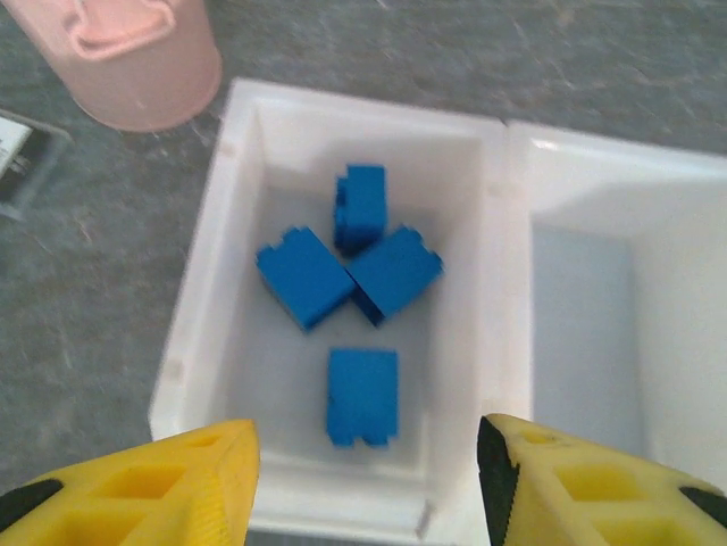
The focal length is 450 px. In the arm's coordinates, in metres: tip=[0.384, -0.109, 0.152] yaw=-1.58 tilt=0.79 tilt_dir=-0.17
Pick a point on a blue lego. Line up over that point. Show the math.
Blue lego: at (361, 374)
Where the gripper would land: (328, 432)
Offset right in the picture: about 0.015 m
Offset up in the picture: about 0.024 m
Picture right, in the arm's axes = (cos(yaw), sin(yaw)) = (cos(-1.58), sin(-1.58)) = (-0.009, -1.000)
Picture up, in the arm's axes = (-sin(yaw), cos(yaw)) = (1.000, -0.009)
Move = offset right * picture right + offset up * picture up = 0.015 * (-0.009, -1.000) + 0.024 * (1.000, -0.009) = (0.024, -0.015) m
New position = tip + move = (0.384, -0.109) + (0.024, -0.015) = (0.408, -0.124) m
Length of the move = sqrt(0.024^2 + (-0.015)^2) = 0.028 m
Already lined up (within 0.02 m)? 0.028 >= 0.02, so no
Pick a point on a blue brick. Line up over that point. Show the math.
Blue brick: at (398, 267)
Where the gripper would land: (328, 432)
Offset right in the picture: about 0.033 m
Offset up in the picture: about 0.075 m
Picture right, in the arm's axes = (cos(yaw), sin(yaw)) = (cos(-1.58), sin(-1.58)) = (-0.009, -1.000)
Picture up, in the arm's axes = (-sin(yaw), cos(yaw)) = (1.000, -0.009)
Move = offset right * picture right + offset up * picture up = 0.033 * (-0.009, -1.000) + 0.075 * (1.000, -0.009) = (0.075, -0.034) m
New position = tip + move = (0.384, -0.109) + (0.075, -0.034) = (0.459, -0.143) m
Length of the move = sqrt(0.075^2 + (-0.034)^2) = 0.082 m
Already lined up (within 0.02 m)? 0.082 >= 0.02, so no
